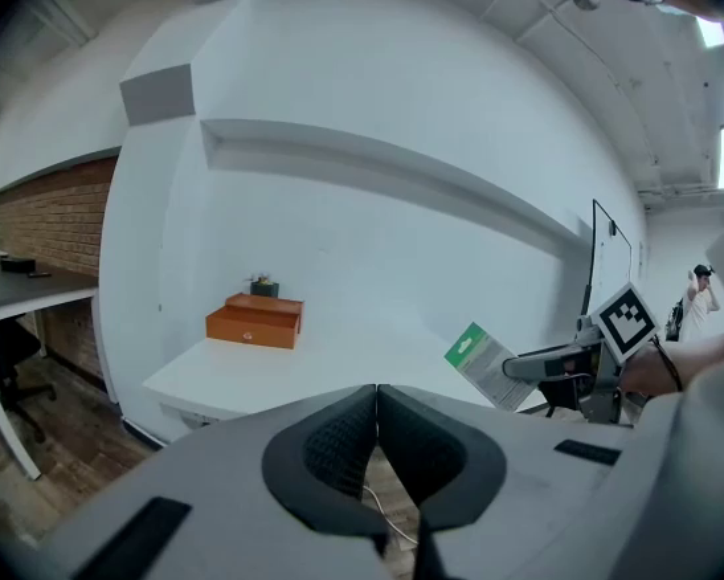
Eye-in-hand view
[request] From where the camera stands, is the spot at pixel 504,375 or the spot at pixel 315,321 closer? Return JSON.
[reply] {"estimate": "spot at pixel 504,375"}
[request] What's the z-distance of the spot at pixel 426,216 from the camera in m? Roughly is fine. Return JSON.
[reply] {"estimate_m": 0.90}
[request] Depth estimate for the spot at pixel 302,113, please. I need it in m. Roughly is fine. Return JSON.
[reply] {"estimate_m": 0.61}
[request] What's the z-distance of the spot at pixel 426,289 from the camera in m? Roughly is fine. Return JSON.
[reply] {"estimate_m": 0.95}
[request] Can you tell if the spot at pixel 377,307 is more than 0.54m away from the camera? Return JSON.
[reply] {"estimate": true}
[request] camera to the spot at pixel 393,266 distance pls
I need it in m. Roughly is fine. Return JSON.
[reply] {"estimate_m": 0.91}
